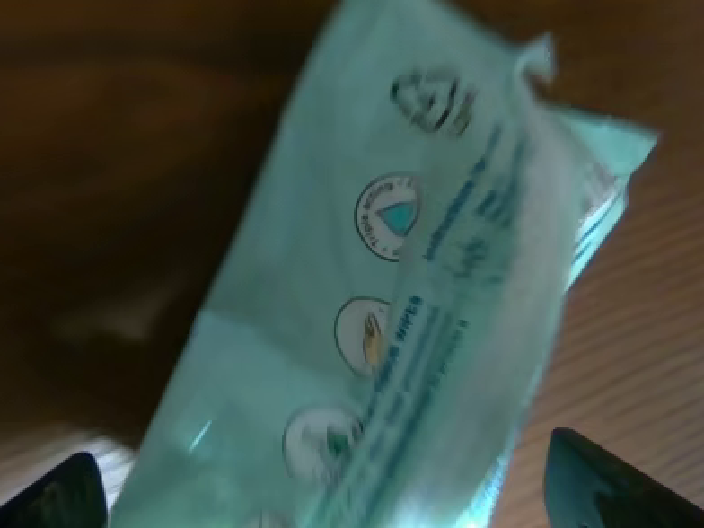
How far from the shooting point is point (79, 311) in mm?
102

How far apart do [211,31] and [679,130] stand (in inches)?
4.40

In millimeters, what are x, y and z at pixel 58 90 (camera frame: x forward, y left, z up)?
(95, 50, 29)

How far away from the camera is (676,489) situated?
16.8 centimetres

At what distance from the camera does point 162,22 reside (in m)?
0.10

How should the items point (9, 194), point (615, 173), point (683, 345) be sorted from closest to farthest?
point (9, 194) < point (615, 173) < point (683, 345)

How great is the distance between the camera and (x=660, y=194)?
147 mm

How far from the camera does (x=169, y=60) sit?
0.331 ft

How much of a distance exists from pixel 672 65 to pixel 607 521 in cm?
10.9

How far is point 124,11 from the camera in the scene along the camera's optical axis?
0.10 m

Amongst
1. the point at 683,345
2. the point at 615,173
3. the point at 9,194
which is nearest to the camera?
the point at 9,194

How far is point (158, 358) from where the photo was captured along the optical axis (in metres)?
0.11

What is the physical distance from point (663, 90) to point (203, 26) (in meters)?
0.11

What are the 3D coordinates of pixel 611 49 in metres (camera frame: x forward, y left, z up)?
(0.134, -0.057, 0.047)

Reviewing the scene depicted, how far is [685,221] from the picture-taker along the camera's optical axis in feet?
0.50

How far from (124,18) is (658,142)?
121 mm

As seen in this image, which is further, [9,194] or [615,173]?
[615,173]

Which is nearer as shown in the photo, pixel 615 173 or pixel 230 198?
pixel 230 198

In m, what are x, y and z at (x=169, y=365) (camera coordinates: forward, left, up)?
(0.110, 0.035, -0.020)

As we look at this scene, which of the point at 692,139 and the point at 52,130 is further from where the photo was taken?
the point at 692,139

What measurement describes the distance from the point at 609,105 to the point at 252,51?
8.2 centimetres

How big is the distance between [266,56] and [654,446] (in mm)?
142

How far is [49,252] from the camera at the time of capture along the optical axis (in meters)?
0.10
